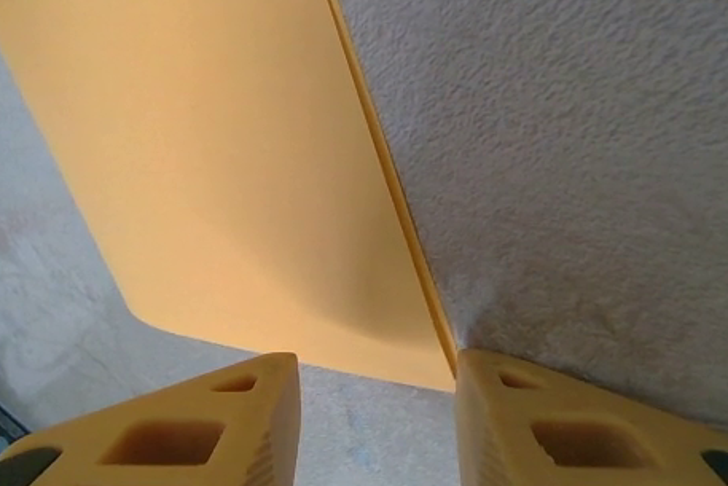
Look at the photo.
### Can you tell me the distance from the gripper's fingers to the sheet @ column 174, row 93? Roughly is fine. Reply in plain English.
Straight-line range from the fingertips to the sheet @ column 174, row 93: 6 cm.

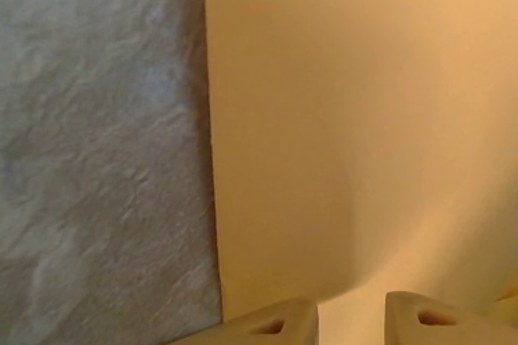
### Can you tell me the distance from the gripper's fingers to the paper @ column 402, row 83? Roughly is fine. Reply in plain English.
Straight-line range from the fingertips to the paper @ column 402, row 83: 4 cm.

